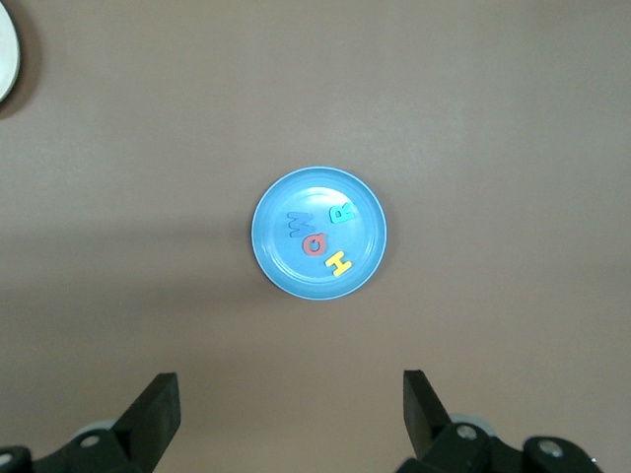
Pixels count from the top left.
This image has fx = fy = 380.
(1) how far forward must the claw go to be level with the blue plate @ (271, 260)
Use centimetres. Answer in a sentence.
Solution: Measured along the approach axis, the fingertips are short of the blue plate @ (271, 260) by 40.9cm.
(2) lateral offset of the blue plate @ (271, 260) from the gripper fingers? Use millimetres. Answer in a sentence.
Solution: The TCP must translate sideways to align with the blue plate @ (271, 260), by 54mm to the left.
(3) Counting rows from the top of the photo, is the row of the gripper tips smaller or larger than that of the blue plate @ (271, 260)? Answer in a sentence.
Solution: The row number is larger for the gripper tips.
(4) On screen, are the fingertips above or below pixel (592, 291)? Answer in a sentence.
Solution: The fingertips appear below pixel (592, 291) in the 2D image.
